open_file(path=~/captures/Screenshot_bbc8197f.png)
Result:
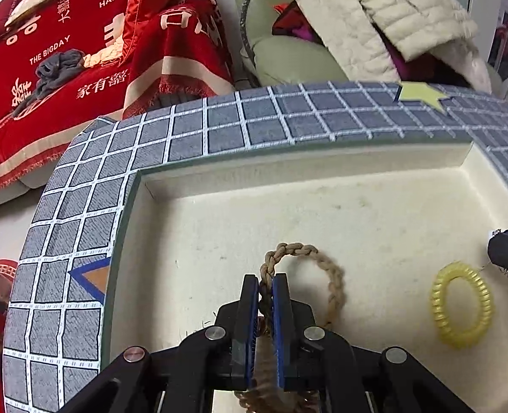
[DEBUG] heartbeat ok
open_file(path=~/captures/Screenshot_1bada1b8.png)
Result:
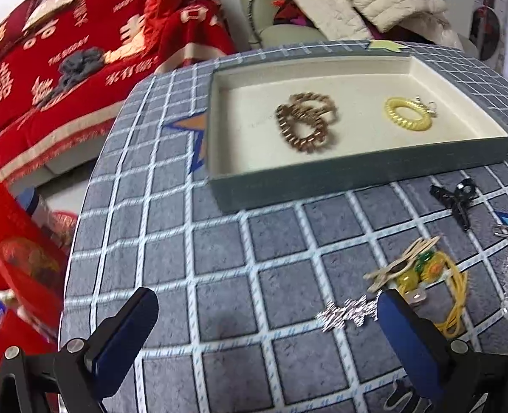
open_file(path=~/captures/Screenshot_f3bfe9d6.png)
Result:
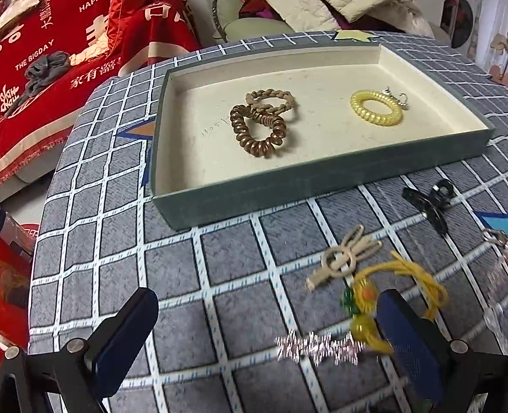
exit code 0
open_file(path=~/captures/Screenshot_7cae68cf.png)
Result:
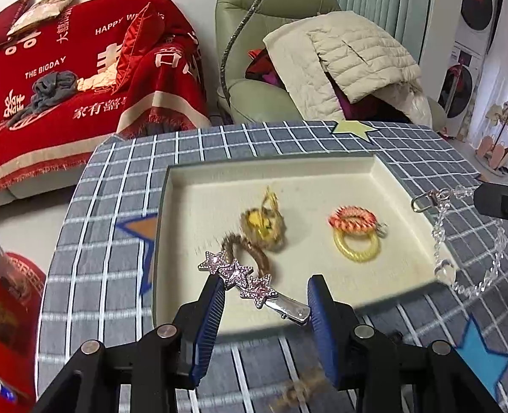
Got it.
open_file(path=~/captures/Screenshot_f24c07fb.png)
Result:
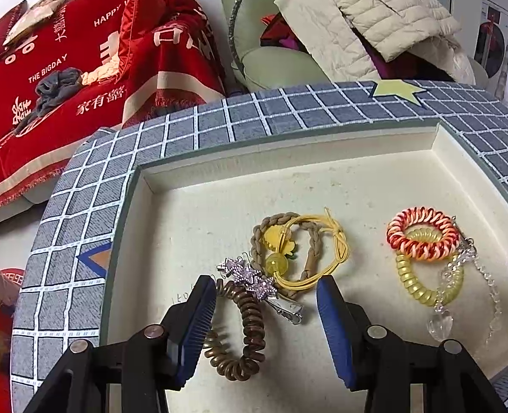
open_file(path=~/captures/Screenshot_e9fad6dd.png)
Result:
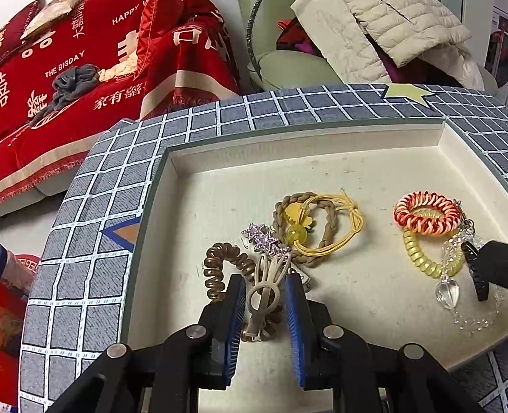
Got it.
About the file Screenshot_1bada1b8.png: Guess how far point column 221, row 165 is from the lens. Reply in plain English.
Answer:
The depth of point column 221, row 165 is 20.8 cm.
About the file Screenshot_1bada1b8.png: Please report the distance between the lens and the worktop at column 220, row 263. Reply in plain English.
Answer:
The worktop at column 220, row 263 appears at a camera distance of 16.3 cm.
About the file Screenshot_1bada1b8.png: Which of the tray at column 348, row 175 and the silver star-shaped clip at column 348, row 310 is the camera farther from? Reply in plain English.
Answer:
From the camera's viewpoint, the farther of the tray at column 348, row 175 and the silver star-shaped clip at column 348, row 310 is the tray.
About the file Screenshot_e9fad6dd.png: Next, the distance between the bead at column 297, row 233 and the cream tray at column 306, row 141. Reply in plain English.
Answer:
The distance from the bead at column 297, row 233 to the cream tray at column 306, row 141 is 10.4 cm.
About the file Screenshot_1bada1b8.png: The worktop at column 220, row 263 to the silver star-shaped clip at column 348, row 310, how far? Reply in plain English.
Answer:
The distance of the worktop at column 220, row 263 from the silver star-shaped clip at column 348, row 310 is about 8.3 cm.
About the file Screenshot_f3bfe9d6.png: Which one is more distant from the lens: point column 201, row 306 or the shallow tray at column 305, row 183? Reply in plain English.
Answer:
When point column 201, row 306 and the shallow tray at column 305, row 183 are compared by camera distance, the farther is the shallow tray at column 305, row 183.
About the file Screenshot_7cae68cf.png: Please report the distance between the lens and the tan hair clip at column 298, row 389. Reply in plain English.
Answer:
Seen from the camera, the tan hair clip at column 298, row 389 lies at a depth of 16.1 cm.
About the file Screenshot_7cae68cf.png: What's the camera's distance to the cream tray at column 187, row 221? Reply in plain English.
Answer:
The camera's distance to the cream tray at column 187, row 221 comes out to 28.5 cm.
